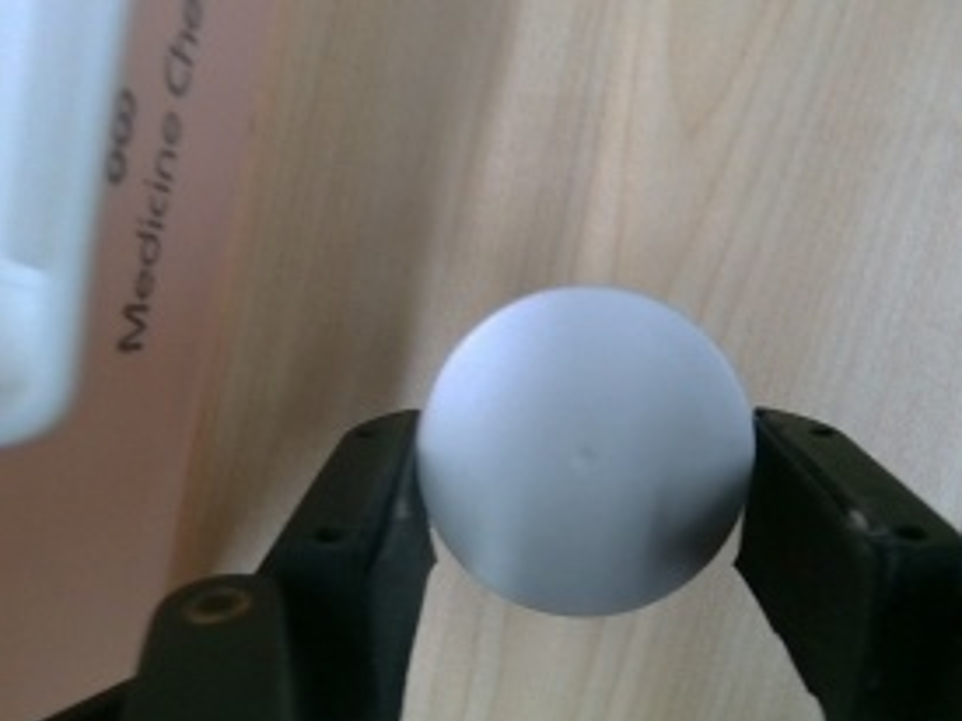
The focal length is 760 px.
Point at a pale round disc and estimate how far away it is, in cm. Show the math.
Location: (582, 435)
Opposite edges: (524, 605), (646, 299)
Size in the image = √((646 − 524)² + (605 − 299)²) = 329 px
Real size ≈ 4.0 cm
Distance = focal length × real size ÷ size in the image = 760 × 4.0 ÷ 329 = 9.2 cm
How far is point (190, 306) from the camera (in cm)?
12.8
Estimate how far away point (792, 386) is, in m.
0.144
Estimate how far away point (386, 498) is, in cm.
8.5
